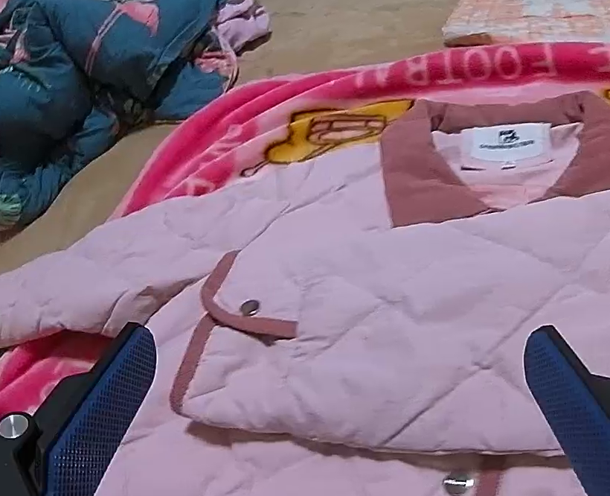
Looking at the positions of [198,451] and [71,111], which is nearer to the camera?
[198,451]

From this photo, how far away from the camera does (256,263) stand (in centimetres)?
34.8

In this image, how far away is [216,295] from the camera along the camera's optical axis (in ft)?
1.07

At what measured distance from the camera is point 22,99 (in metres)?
0.70

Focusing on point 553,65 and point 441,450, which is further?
point 553,65

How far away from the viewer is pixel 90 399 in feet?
0.28

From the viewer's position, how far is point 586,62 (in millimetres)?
445

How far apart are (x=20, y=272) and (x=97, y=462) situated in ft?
1.86

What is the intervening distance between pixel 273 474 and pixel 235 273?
0.502 feet

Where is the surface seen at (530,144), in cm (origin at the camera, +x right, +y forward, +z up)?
(21.1, 38.2, 9.4)

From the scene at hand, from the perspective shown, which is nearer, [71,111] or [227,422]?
[227,422]

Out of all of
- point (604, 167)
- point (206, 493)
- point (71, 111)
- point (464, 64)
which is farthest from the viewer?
point (71, 111)

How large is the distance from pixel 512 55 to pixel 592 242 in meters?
0.36

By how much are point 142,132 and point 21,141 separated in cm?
24.7

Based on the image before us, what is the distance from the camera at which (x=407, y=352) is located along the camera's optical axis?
24.3 cm

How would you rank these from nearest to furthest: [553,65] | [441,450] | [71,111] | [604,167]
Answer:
[441,450] < [604,167] < [553,65] < [71,111]

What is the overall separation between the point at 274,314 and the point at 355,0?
101.0 centimetres

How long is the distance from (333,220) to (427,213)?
8.2 centimetres

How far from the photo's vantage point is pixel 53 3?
67.2cm

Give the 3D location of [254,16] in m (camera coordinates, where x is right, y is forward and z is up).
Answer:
(-0.129, 0.977, 0.544)

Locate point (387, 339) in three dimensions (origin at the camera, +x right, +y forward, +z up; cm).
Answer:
(4.6, 25.4, -5.3)

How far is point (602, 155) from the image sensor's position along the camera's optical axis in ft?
1.02

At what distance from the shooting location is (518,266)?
0.843ft
